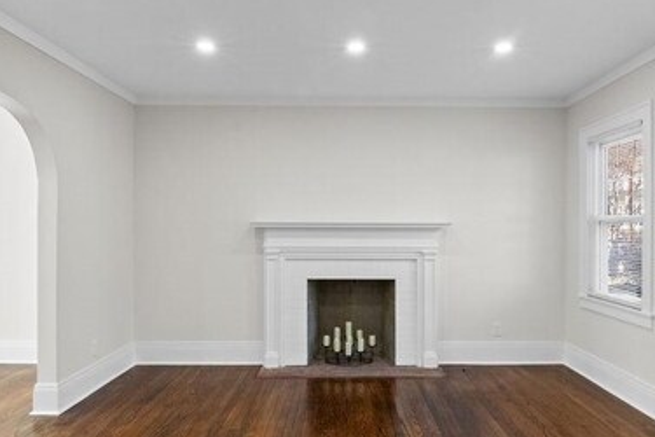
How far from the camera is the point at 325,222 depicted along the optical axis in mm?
5266

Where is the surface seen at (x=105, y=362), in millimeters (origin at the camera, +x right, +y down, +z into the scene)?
(-1941, 1268, 4784)

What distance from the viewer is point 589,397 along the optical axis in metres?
4.23

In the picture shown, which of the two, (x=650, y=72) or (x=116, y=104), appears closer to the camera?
(x=650, y=72)

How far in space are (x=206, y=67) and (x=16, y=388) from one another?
3.14 metres

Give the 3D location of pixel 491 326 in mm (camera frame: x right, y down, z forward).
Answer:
(1672, 1089, 5367)

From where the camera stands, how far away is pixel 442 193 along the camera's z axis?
214 inches

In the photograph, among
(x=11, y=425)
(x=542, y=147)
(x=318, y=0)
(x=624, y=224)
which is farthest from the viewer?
(x=542, y=147)

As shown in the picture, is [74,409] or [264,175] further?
[264,175]

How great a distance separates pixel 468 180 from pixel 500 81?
109 cm

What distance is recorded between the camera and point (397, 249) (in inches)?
208

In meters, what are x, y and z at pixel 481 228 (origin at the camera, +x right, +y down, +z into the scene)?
(1.57, 0.10, 5.39)

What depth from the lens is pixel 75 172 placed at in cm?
430

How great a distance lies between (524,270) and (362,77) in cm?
255

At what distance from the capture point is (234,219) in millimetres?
5455

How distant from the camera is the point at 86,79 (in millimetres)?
4516

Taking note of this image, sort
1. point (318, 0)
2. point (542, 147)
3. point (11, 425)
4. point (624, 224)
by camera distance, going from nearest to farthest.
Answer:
point (318, 0), point (11, 425), point (624, 224), point (542, 147)

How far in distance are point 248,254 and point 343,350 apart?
4.57 feet

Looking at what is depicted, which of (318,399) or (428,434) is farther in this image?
(318,399)

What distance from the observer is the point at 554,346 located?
5333 millimetres

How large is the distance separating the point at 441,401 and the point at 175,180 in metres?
3.29

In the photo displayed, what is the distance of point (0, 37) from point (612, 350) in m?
5.05

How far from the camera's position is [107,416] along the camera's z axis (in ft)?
12.8
